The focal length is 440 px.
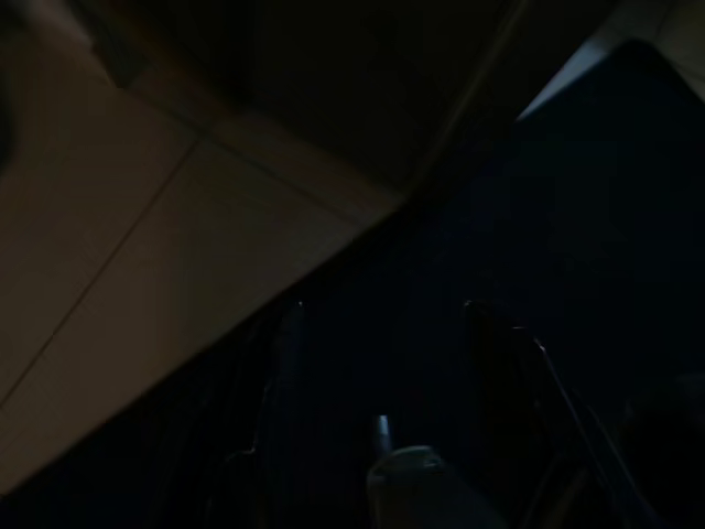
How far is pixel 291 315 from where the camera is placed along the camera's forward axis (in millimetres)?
99

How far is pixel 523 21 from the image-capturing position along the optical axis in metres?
0.30

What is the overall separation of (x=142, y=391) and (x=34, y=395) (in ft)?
0.50

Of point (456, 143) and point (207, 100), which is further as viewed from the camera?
point (207, 100)

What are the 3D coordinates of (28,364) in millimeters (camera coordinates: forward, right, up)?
(627, -474, -138)

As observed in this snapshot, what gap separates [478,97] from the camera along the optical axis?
0.40 meters

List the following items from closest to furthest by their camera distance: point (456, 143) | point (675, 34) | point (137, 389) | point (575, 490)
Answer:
point (575, 490)
point (456, 143)
point (137, 389)
point (675, 34)

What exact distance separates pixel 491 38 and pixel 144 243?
57.1cm

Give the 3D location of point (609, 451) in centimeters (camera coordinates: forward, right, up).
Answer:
(6.7, 4.0, -2.8)

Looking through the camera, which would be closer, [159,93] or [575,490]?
[575,490]

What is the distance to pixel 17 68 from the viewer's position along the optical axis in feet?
2.58

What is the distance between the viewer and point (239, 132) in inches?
29.08

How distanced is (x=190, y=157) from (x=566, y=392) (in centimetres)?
75.1

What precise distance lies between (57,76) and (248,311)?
57.9cm

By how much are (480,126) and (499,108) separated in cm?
3.6

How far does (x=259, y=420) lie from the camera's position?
0.07m

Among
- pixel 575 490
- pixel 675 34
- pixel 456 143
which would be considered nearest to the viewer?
pixel 575 490

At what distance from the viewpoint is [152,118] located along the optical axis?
0.75 metres

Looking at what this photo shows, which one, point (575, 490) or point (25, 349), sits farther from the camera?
point (25, 349)

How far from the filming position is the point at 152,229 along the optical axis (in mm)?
686

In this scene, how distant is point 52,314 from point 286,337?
70.7cm

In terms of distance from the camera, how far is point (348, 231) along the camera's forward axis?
685 millimetres

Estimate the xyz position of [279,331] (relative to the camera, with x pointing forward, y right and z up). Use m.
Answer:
(0.092, -0.016, -0.013)
